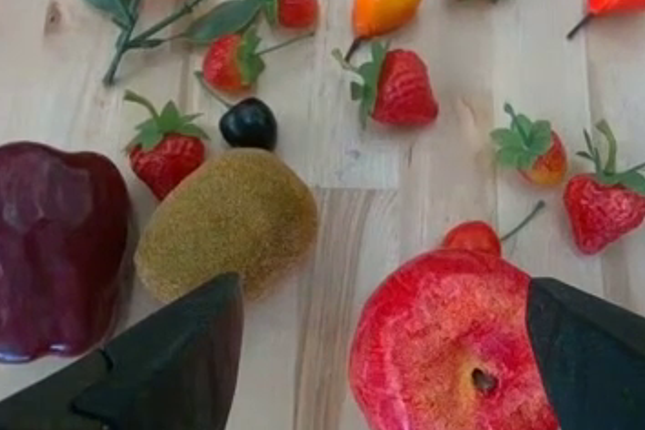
If the large red fruit at pixel (443, 370) were stacked directly on top of the brown kiwi at pixel (232, 221), which way would the large red fruit at pixel (443, 370) have to shift sideways in the image: right or left? Format: JSON
Answer: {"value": "left"}
To carry something from the big magenta-red fruit at pixel (42, 212) over to the large red fruit at pixel (443, 370), which direction in the camera image does the arm travel, left or right? Format: JSON
Answer: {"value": "right"}
To keep clear of the brown kiwi at pixel (232, 221), should the operator jog the gripper to the right or left, as seen in the camera image? Format: JSON
Answer: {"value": "right"}
